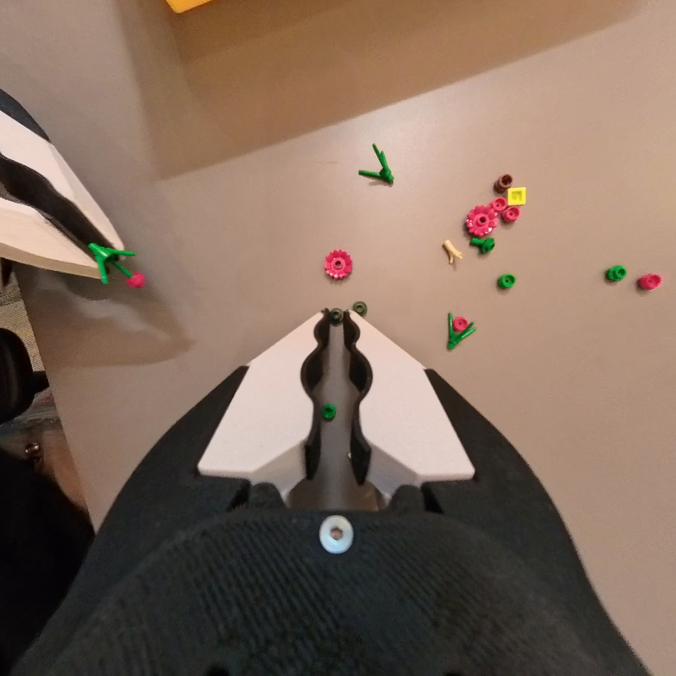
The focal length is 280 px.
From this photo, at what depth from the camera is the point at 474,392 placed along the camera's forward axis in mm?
151

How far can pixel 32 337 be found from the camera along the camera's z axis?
0.712ft

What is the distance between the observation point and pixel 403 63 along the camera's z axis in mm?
146

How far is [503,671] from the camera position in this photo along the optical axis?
37 millimetres

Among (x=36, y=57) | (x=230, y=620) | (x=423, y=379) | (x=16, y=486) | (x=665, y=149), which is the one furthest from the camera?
(x=16, y=486)

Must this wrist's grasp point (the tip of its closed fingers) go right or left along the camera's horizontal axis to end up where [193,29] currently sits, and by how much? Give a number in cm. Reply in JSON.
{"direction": "left", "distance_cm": 7.9}

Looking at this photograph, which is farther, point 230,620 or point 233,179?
point 233,179

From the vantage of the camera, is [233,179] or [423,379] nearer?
[423,379]

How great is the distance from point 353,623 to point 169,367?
16.4cm

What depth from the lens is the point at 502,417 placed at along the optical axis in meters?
0.150

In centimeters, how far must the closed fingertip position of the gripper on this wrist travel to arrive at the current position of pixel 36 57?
23.1

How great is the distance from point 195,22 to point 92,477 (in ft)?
0.886

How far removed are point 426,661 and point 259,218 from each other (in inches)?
6.75

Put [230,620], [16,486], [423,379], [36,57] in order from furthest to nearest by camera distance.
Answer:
[16,486]
[36,57]
[423,379]
[230,620]

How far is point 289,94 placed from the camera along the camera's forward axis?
0.501 ft

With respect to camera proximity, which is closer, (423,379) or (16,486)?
(423,379)

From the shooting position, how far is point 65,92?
6.48 inches

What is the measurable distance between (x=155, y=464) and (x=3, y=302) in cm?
28.0

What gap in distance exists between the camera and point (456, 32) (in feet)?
0.469

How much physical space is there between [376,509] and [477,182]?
18.3 centimetres

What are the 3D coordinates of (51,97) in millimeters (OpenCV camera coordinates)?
(-168, -141, 166)

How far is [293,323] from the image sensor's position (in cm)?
15.8

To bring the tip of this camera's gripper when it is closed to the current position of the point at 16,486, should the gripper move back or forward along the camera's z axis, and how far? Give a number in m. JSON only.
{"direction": "forward", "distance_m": 0.065}

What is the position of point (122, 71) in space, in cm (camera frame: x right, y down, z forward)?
(-12.2, -15.1, 16.1)

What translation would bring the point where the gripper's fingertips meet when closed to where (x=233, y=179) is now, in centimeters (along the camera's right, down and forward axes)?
(-5.8, -7.4, 0.5)

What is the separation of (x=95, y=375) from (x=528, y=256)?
0.253m

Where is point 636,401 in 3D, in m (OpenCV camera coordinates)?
(0.150, 0.032, 0.143)
